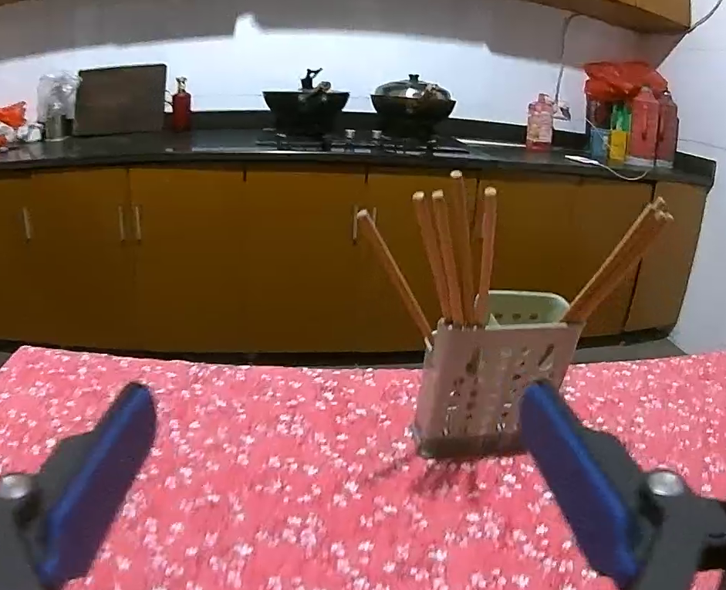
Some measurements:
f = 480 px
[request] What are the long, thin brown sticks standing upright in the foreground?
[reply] They look like wooden chopsticks.
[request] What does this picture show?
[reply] A gripper's two blue-padded fingers reach over a table with a pink floral cloth and a holder of chopsticks, with a kitchen counter and wooden cabinets behind.
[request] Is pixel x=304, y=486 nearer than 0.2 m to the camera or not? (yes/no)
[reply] No
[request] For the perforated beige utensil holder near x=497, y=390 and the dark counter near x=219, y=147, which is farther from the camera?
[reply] The dark counter
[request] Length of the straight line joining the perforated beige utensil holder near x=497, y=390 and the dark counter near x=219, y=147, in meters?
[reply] Around 1.298 m
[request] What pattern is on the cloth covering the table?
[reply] It has a pattern of small pale flowers.
